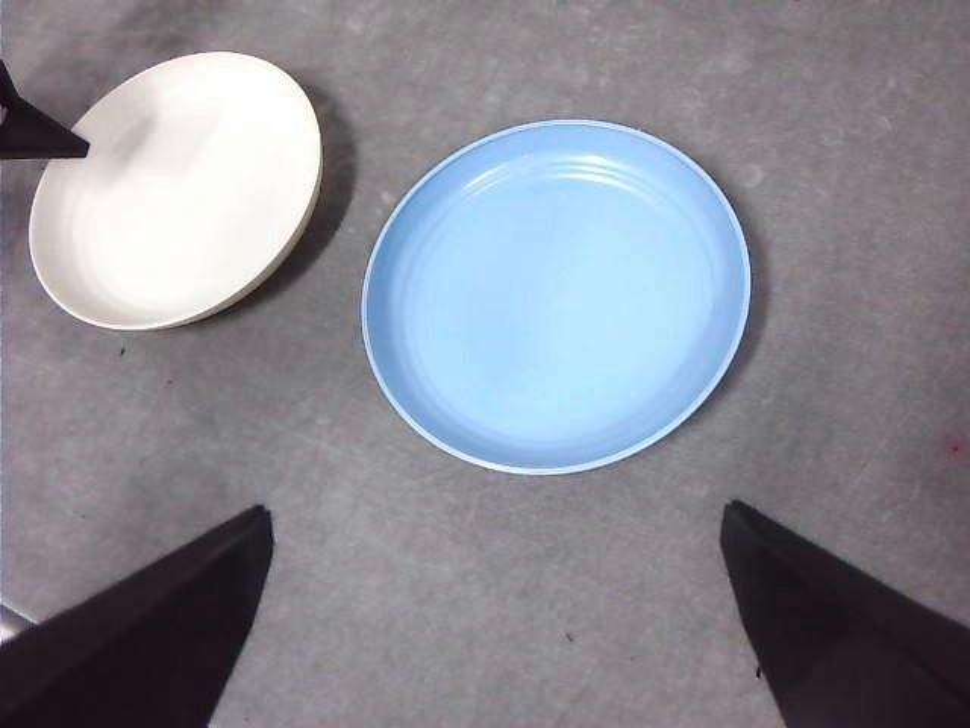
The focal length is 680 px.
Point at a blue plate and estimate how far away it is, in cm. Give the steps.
Position in the image: (553, 296)
Edge pixels: (379, 385), (733, 208)
Apparent size = √((733 − 379)² + (385 − 208)²) = 396 px
Real size ≈ 20.1 cm
Depth = focal length × real size ÷ apparent size = 680 × 20.1 ÷ 396 = 34.5 cm
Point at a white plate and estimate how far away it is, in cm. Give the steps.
Position in the image: (168, 188)
Edge pixels: (63, 308), (292, 79)
Apparent size = √((292 − 63)² + (308 − 79)²) = 324 px
Real size ≈ 19.9 cm
Depth = focal length × real size ÷ apparent size = 680 × 19.9 ÷ 324 = 41.8 cm
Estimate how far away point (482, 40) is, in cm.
45.2
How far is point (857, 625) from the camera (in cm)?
8.3
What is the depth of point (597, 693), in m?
0.304
